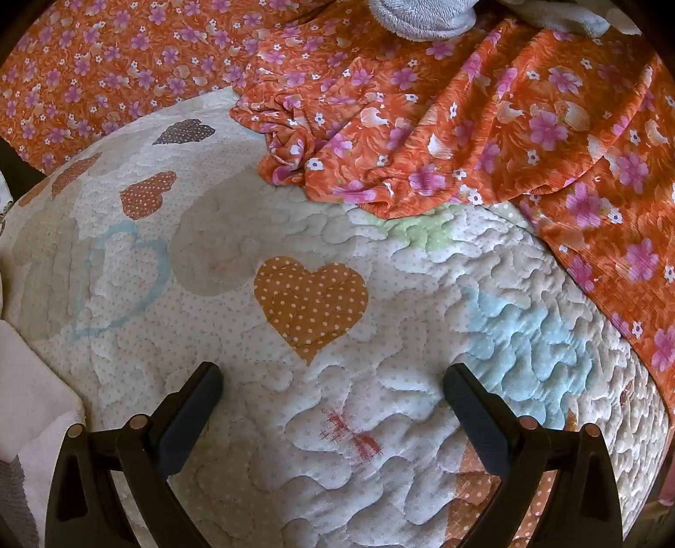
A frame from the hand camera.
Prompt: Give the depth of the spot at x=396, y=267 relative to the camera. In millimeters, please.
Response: 144 mm

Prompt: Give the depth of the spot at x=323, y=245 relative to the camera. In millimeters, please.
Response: 153 mm

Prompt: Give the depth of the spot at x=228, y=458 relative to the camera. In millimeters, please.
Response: 79 mm

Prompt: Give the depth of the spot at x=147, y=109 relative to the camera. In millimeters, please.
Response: 297 mm

